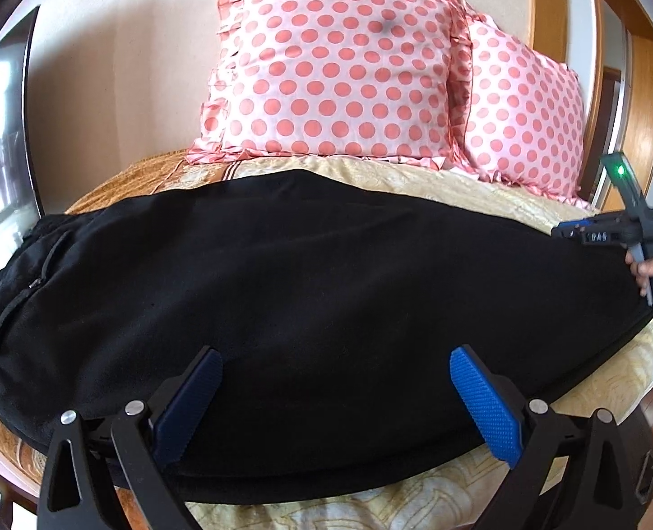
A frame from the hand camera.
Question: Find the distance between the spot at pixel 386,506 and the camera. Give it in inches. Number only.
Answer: 2.6

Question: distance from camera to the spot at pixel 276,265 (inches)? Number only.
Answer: 6.4

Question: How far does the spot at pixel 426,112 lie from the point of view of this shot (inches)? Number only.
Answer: 16.3

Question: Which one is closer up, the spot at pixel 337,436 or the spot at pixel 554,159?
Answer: spot at pixel 337,436

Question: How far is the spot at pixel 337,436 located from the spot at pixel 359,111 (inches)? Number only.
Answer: 17.4

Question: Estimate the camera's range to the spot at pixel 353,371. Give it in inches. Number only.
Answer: 4.2

